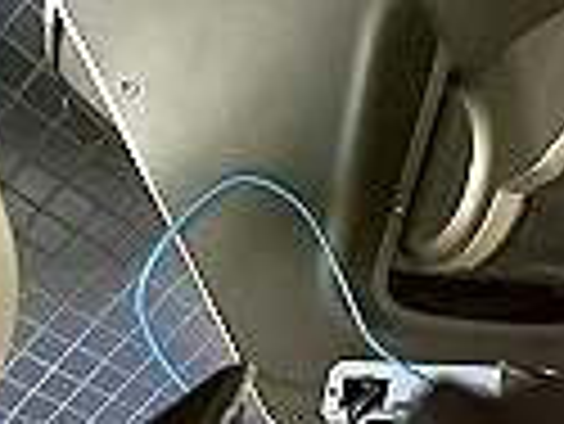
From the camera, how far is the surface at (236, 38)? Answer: 25.5 centimeters
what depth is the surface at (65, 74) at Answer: 25.9 centimeters
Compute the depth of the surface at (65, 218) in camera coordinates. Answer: 57.1 centimeters
